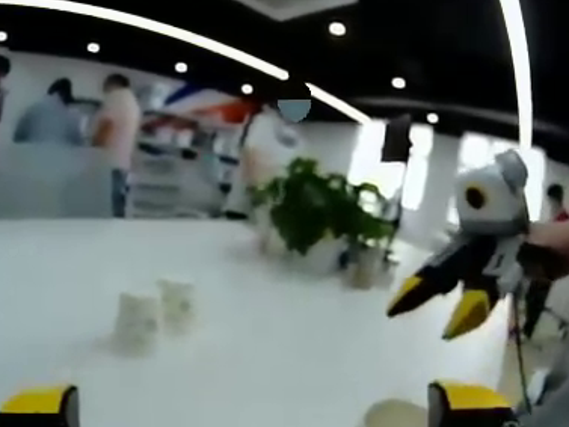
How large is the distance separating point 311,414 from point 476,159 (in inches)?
223.12

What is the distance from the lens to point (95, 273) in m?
0.562

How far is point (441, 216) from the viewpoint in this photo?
5101 mm

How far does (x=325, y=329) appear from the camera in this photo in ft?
1.813

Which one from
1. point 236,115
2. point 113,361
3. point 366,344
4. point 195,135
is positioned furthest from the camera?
point 236,115

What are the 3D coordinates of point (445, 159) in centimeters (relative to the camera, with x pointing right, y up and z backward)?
(287.1, 101.9, -514.7)

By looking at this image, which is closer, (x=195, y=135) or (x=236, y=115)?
(x=195, y=135)

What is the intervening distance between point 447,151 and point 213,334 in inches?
225.42

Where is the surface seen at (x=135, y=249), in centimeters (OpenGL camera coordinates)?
(-39.0, -8.9, -77.3)

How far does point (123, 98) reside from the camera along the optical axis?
216.3 centimetres

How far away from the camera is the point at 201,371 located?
1.165ft

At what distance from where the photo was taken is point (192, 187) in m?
2.604

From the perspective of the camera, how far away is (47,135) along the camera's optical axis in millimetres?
1687

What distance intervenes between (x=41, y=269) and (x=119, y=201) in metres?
1.959

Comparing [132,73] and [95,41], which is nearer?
[95,41]

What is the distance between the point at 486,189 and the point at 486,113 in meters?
4.931

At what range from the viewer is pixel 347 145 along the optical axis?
6.143 meters

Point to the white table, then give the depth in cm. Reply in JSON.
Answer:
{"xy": [35, 320], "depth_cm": 34.1}
